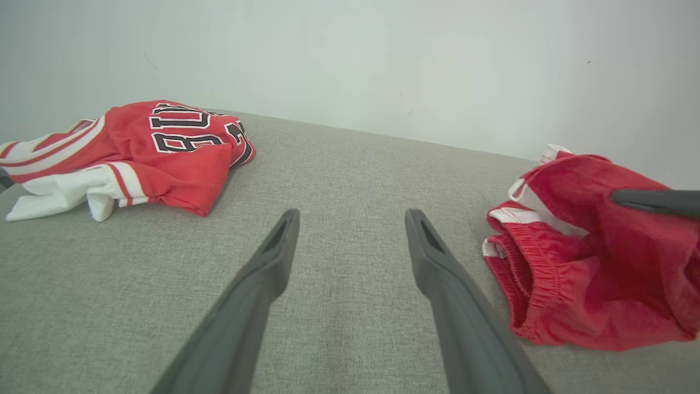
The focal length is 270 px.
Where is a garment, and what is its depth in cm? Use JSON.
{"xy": [594, 260], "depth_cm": 18.6}
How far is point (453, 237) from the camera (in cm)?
25.9
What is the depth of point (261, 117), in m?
0.427
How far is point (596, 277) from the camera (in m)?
0.187
